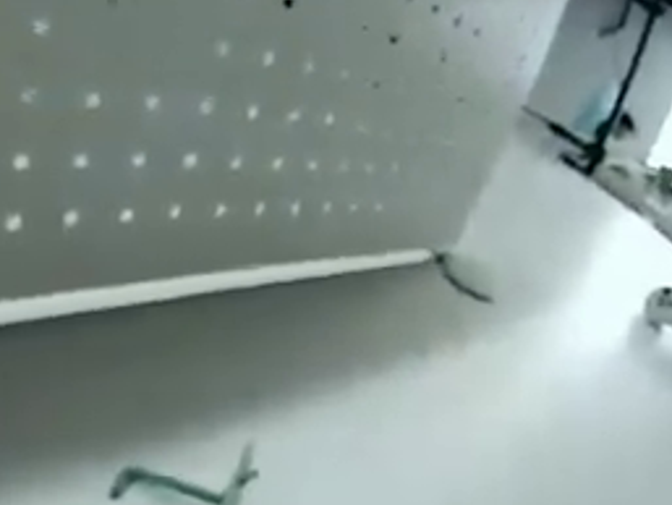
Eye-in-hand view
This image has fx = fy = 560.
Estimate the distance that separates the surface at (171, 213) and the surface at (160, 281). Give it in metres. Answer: 0.039
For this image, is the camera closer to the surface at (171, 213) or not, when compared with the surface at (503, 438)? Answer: yes
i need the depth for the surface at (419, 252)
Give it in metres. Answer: 0.441
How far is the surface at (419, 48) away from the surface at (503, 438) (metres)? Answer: 0.216
